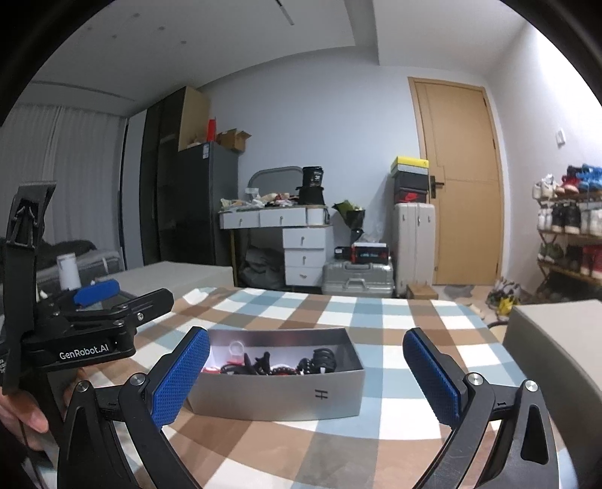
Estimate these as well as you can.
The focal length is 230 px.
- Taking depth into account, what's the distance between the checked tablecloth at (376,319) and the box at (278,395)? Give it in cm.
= 30.5
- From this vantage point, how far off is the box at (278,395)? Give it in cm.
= 19.0
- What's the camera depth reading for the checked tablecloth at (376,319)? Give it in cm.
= 44.6
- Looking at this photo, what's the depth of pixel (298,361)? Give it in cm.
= 28.1
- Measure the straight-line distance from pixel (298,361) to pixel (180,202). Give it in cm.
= 230.8
